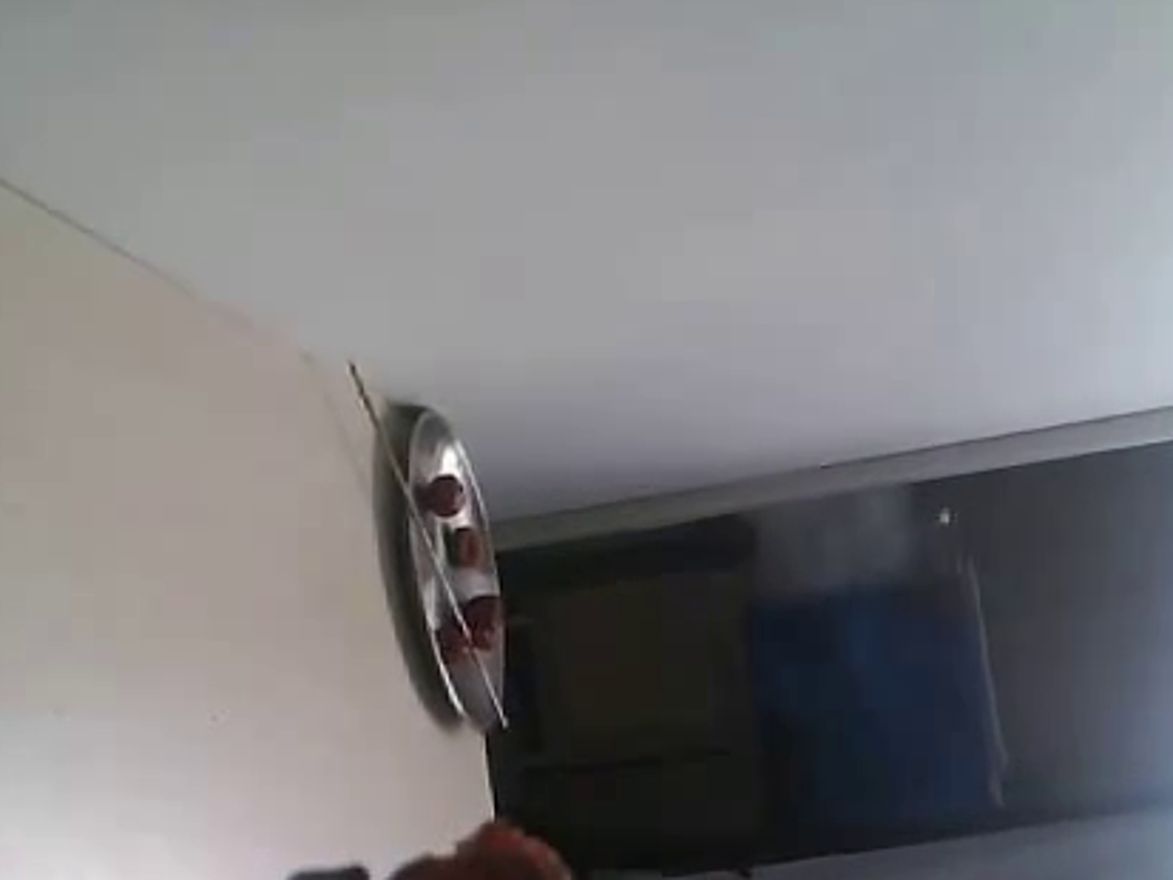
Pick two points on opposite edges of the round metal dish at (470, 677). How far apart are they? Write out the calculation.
Actual size ≈ 19.7 cm
Opposite edges: (429, 409), (475, 726)
Size in the image = √((475 - 429)² + (726 - 409)²) = 320 px
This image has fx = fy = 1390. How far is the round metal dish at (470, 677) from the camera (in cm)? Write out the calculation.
Depth = focal length · actual size / size in the image = 1390 · 19.7 / 320 = 85.6 cm
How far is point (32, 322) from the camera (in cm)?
43.9
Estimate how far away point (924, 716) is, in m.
3.287
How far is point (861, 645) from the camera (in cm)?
337.0
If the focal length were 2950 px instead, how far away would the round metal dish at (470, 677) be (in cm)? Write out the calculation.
Depth = focal length · actual size / size in the image = 2950 · 19.7 / 320 = 181.6 cm
